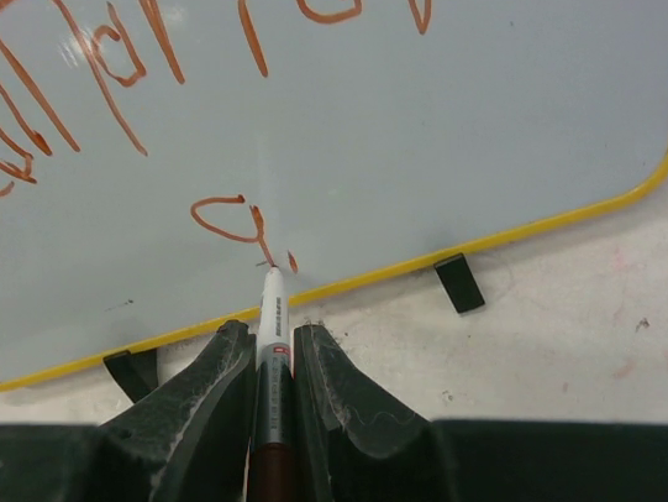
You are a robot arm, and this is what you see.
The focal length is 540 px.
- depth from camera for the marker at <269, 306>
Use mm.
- About 140 mm.
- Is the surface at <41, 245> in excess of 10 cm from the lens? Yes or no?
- Yes.
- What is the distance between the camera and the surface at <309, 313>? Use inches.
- About 10 in.
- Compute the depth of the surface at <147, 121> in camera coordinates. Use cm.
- About 19 cm.
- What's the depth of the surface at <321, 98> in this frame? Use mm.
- About 197 mm.
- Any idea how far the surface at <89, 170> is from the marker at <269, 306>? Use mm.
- About 107 mm.
